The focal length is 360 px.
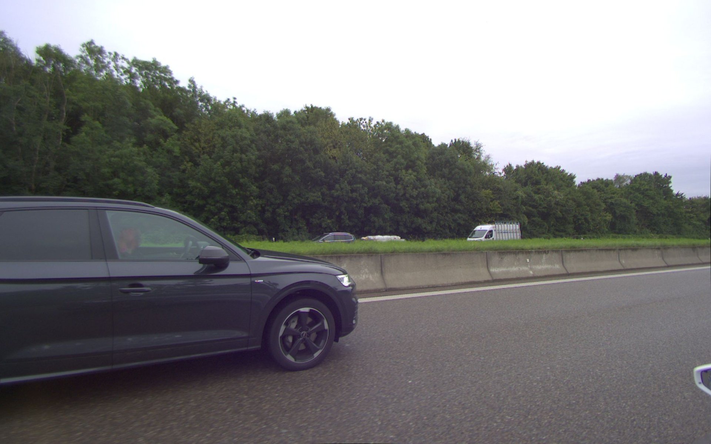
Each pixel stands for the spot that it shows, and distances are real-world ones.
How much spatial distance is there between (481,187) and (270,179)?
30.0 metres

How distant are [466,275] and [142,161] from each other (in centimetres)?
3185

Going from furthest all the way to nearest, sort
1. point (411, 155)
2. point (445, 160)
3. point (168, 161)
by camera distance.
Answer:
point (445, 160), point (411, 155), point (168, 161)

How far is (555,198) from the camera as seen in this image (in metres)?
58.6

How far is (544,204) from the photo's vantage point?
59821mm

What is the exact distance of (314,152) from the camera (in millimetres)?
39242

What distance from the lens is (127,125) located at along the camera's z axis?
35.7m

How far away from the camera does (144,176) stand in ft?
103

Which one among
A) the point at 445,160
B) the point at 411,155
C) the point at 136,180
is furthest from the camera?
the point at 445,160

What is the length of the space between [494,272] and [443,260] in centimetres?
181

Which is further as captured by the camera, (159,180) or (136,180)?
(159,180)

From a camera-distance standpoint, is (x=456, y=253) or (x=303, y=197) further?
(x=303, y=197)

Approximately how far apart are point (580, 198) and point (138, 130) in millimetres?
69570

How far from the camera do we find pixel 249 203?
36.5 metres

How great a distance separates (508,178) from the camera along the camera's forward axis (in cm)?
5785

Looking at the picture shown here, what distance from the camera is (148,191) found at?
31823mm

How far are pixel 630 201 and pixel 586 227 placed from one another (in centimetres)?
1588

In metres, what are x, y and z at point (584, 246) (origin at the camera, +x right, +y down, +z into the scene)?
(7.86, 0.72, 12.66)

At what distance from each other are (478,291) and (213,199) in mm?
31537

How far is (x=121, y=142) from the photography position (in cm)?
3170

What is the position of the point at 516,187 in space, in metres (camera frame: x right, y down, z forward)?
(24.93, -5.63, 57.53)

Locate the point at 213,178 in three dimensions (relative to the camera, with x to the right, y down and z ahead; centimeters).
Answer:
(-1362, -416, 3439)

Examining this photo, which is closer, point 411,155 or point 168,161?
point 168,161
